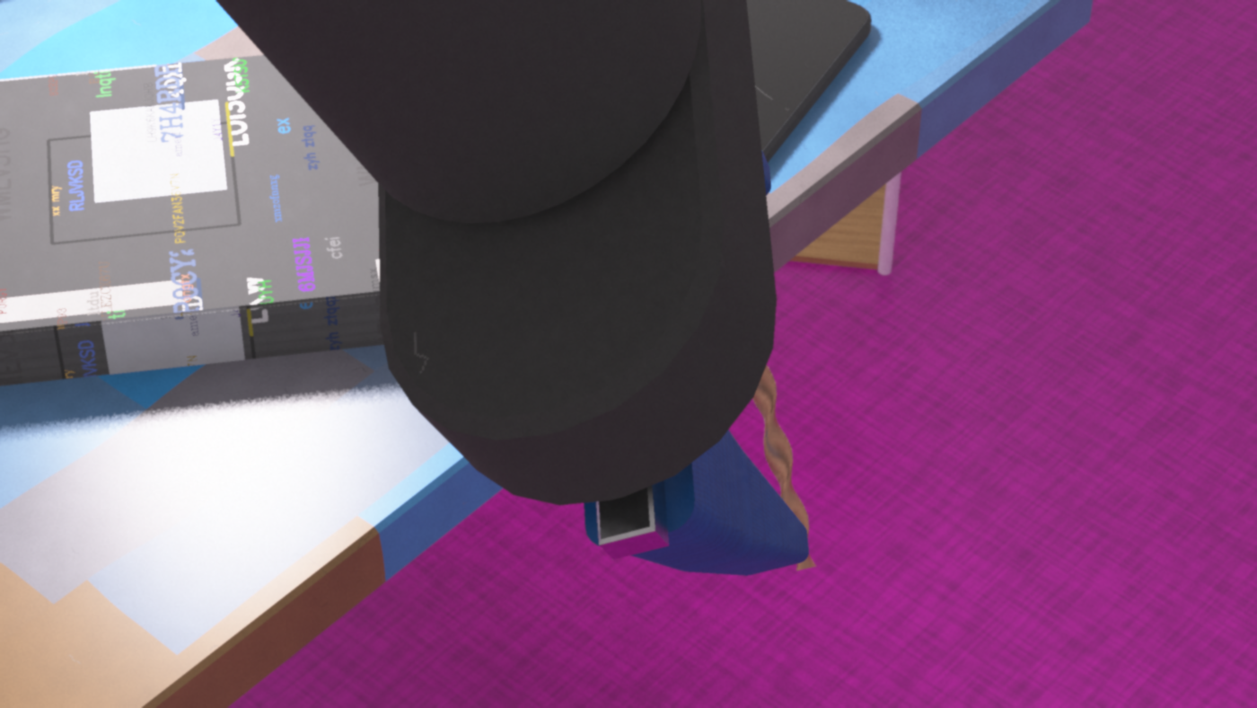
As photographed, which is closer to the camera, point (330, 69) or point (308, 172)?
point (330, 69)

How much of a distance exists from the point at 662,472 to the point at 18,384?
25.62 inches

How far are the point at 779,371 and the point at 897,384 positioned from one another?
97mm

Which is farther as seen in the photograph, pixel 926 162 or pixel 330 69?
pixel 926 162

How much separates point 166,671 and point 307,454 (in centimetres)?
10.3

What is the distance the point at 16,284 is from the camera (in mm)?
1010

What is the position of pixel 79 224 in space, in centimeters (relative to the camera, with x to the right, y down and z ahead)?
(-19.7, -4.7, 103.3)

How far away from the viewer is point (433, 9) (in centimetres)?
36.0

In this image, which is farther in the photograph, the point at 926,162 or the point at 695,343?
the point at 926,162

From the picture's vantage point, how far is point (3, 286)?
1.01 metres

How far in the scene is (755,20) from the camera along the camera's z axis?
1.15m

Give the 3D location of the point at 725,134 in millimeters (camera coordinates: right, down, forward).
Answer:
(14, -31, 403)

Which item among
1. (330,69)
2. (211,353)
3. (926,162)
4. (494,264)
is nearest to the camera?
(330,69)

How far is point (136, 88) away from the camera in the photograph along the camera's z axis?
1088 mm

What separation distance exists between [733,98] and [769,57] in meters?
0.73

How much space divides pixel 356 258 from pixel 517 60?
25.76 inches

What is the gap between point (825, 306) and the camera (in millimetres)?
2418

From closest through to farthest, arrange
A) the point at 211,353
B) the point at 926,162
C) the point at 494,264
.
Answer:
1. the point at 494,264
2. the point at 211,353
3. the point at 926,162

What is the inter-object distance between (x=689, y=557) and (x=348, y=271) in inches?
23.79

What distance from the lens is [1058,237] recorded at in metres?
2.48

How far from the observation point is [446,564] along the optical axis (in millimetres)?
2208

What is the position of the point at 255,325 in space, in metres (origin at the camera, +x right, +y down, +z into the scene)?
(-0.131, -0.010, 1.010)

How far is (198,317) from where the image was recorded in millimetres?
1003
